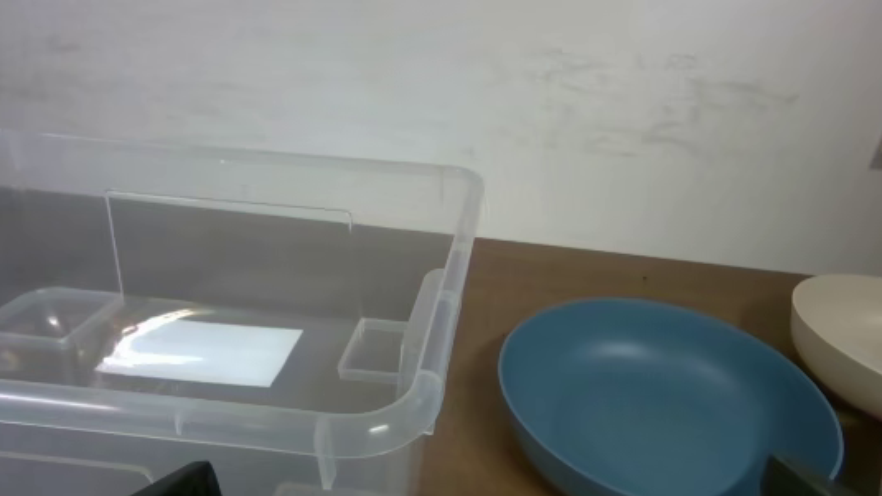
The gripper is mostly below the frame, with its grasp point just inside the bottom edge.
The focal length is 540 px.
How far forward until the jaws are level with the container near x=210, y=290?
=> 33 cm
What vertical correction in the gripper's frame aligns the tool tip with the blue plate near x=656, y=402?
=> down: 15 cm
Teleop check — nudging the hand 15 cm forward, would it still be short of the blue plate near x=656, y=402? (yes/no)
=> yes
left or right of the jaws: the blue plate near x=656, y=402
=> right
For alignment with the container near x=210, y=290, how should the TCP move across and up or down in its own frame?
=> left: 23 cm / down: 11 cm
